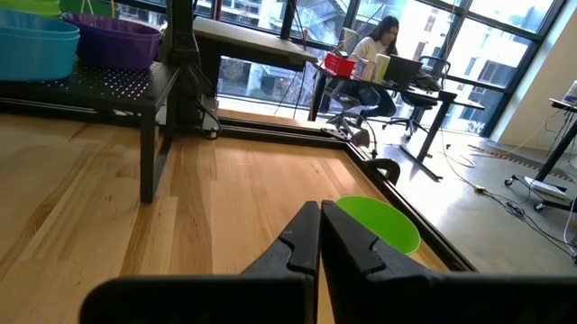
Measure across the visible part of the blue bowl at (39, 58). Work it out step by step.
True span ≈ 4.2 cm
Edge pixels: (39, 38), (39, 80)
Apparent span = 80 − 38 = 42 px
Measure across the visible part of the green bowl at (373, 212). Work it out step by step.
True span ≈ 10.9 cm
Edge pixels: (352, 196), (418, 246)
Apparent span = √((418 − 352)² + (246 − 196)²) = 83 px
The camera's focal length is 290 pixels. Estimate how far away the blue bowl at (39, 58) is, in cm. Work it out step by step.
Depth = focal length × true span ÷ apparent span = 290 × 4.2 ÷ 42 = 29.0 cm
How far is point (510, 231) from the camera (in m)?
2.386
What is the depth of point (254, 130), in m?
0.649
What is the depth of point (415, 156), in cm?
345.5
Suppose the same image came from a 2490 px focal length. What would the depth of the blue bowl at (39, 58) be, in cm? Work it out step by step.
Depth = focal length × true span ÷ apparent span = 2490 × 4.2 ÷ 42 = 249.0 cm
